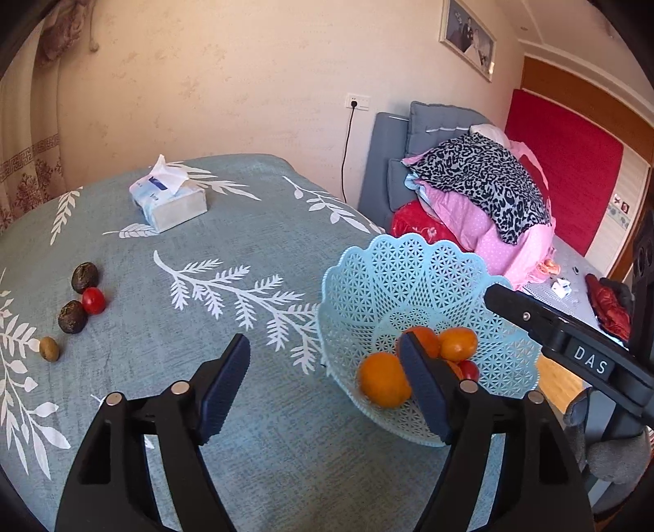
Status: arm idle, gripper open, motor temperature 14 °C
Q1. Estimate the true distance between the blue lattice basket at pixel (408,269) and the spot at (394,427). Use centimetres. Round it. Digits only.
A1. 18

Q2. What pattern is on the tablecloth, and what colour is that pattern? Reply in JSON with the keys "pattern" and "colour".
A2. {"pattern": "leafy sprigs", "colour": "white"}

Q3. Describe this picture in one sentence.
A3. Two black grippers reach over a cloth-covered table holding a light blue basket of fruit, a tissue pack and a few loose small fruits, with a clothes-covered bed behind it.

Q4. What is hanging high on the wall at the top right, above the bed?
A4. A framed picture

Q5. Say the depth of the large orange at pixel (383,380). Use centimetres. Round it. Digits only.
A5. 15

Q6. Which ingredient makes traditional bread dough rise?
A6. Yeast

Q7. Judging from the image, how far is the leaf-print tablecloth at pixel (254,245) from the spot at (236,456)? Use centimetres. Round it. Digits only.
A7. 25

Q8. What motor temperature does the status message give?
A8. 14 °C

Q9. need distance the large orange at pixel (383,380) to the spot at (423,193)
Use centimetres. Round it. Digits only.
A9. 138

